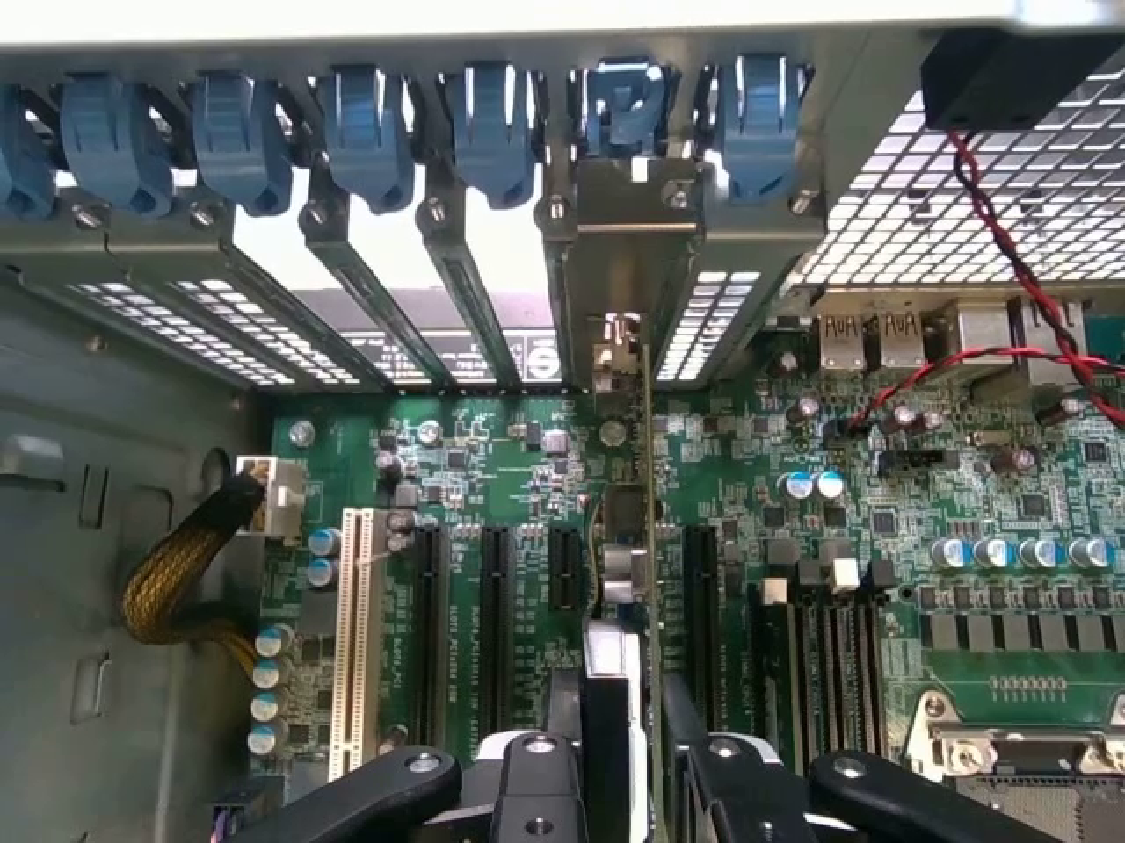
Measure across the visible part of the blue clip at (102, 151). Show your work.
Physical size ≈ 1.4 cm
Opposite edges: (68, 163), (158, 133)
Apparent size = √((158 - 68)² + (163 - 133)²) = 95 px
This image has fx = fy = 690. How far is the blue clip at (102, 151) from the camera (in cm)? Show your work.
Distance = focal length × physical size / apparent size = 690 × 1.4 / 95 = 10.2 cm
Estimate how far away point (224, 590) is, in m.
0.202
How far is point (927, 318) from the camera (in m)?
0.208
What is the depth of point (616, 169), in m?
0.115
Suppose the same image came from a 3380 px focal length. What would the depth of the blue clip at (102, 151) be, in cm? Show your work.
Distance = focal length × physical size / apparent size = 3380 × 1.4 / 95 = 49.8 cm
